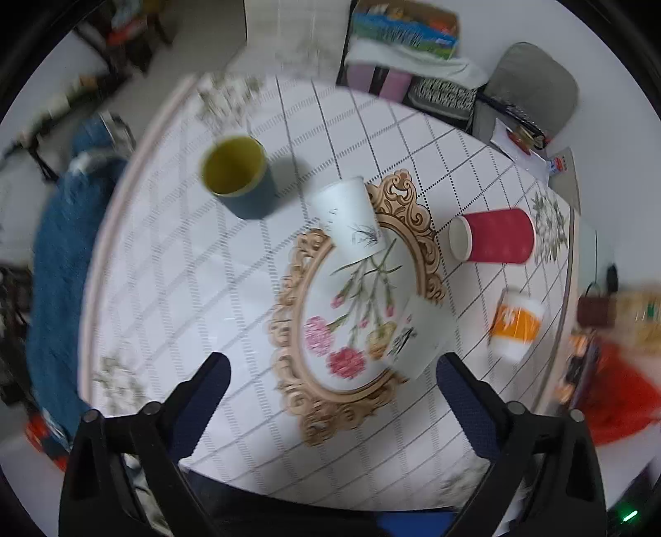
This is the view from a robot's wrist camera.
Kindly provide the distance between the table located at (174, 264) and the surface at (133, 336). No need to be exact.
=> ~6 inches
Tell me the distance between the surface at (229, 349) and the ornate floral medallion located at (360, 314). No need to be exact.
=> ~8 inches
Tell me how far into the scene the surface at (229, 349) sits, measured from the camera. No need to be exact.
=> ~14 inches
Which is farther out, the surface at (475, 179) or the surface at (133, 336)?
=> The surface at (475, 179)
Is the table located at (174, 264) in excess of 21 inches from the lens? (yes/no)
=> No
From where this photo was taken, how far away is the ornate floral medallion located at (360, 314)? No need to be exact.
=> ~15 inches
Quick one: the surface at (173, 359) or the surface at (438, 78), which is farther out from the camera?
=> The surface at (438, 78)
In this picture, how far from the camera is the surface at (444, 142)? No need to be exact.
=> ~16 inches
